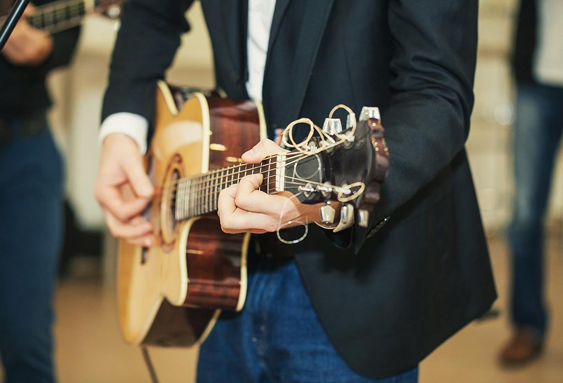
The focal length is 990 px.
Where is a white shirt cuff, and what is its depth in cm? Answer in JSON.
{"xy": [126, 127], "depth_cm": 218.3}
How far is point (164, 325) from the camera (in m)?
2.169
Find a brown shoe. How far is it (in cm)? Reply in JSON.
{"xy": [521, 348], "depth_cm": 389.8}
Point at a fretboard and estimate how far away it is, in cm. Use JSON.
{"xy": [218, 181], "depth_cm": 186.8}
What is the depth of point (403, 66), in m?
1.758
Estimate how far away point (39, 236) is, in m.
2.834
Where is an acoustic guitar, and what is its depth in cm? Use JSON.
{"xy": [191, 196], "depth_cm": 198.5}
